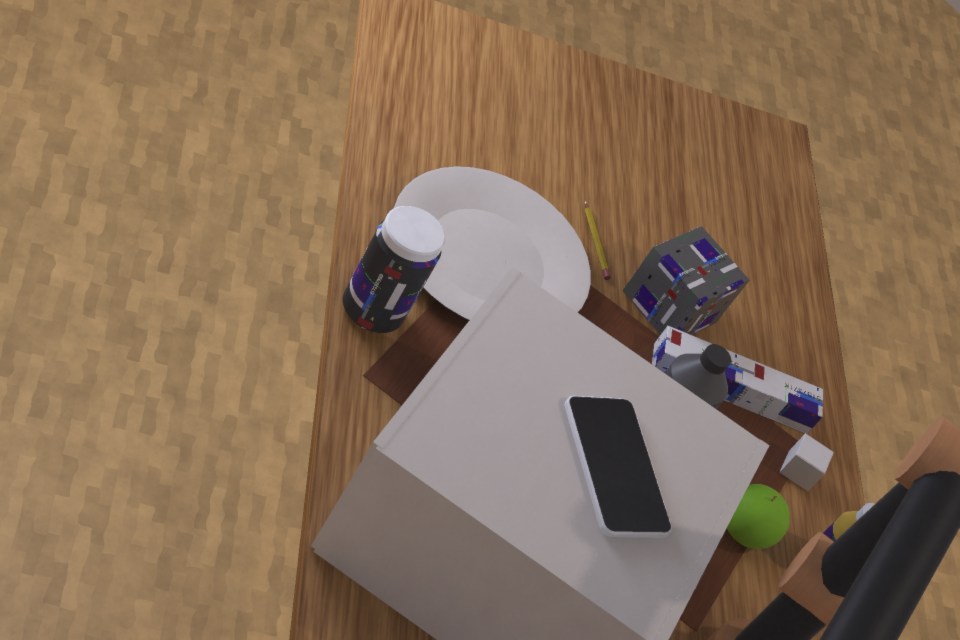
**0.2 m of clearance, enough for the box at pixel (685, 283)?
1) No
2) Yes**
2

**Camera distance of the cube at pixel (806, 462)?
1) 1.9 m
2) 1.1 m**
1

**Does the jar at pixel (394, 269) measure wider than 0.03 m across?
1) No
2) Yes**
2

